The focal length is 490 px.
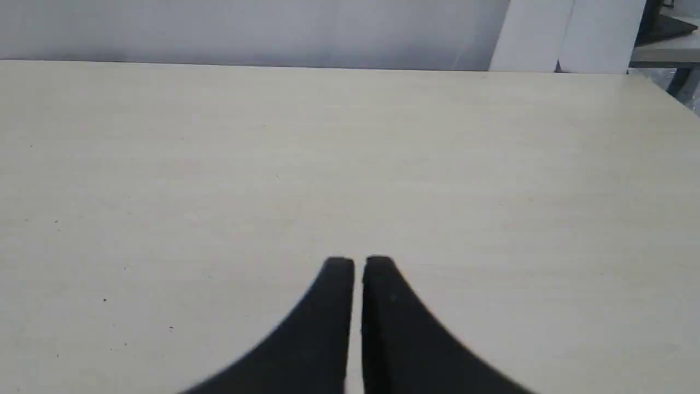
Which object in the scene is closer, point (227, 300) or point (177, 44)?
point (227, 300)

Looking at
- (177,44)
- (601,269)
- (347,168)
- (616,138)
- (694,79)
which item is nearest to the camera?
(601,269)

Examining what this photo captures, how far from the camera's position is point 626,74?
761 millimetres

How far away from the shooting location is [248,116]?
0.553 meters

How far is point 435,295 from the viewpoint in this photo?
348mm

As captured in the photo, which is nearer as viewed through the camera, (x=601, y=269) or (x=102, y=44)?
(x=601, y=269)

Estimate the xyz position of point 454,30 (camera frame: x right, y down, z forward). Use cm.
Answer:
(15.0, -22.2, 70.6)

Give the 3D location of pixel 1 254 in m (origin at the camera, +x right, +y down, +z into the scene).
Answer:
(-0.251, 0.050, 0.352)

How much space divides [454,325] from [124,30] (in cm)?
58.6

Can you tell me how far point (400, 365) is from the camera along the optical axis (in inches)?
2.75

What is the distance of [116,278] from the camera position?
34.2 centimetres

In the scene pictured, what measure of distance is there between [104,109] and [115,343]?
1.087ft

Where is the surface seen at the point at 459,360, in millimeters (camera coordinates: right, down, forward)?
(16, 26, 73)

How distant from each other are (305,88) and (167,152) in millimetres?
212

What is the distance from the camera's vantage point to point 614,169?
51.2 cm

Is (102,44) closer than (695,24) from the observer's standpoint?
Yes

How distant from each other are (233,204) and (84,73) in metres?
0.345

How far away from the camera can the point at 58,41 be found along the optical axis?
0.663 m

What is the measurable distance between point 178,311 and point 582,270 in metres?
0.298

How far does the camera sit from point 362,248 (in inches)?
15.08

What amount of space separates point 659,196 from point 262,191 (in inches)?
14.91

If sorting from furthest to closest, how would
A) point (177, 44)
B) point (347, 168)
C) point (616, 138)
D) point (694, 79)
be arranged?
point (694, 79) → point (177, 44) → point (616, 138) → point (347, 168)

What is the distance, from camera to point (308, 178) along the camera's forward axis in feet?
1.509
